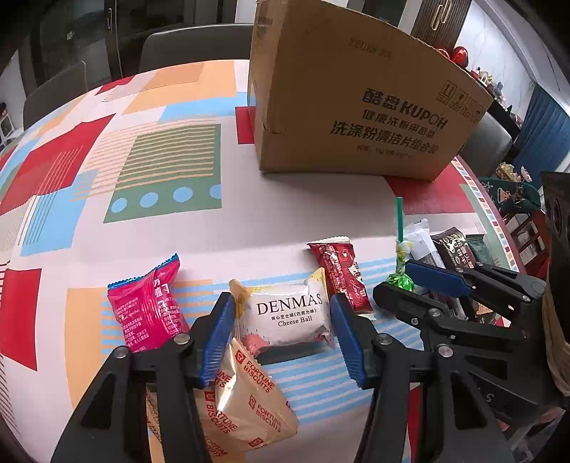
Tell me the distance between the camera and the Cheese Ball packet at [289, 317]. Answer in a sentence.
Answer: It's 106mm away.
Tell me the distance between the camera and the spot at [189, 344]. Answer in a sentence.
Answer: It's 71mm away.
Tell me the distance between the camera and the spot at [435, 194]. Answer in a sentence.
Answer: It's 222mm away.
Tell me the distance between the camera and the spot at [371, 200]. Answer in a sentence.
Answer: It's 192mm away.
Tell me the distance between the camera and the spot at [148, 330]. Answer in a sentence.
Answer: It's 88mm away.
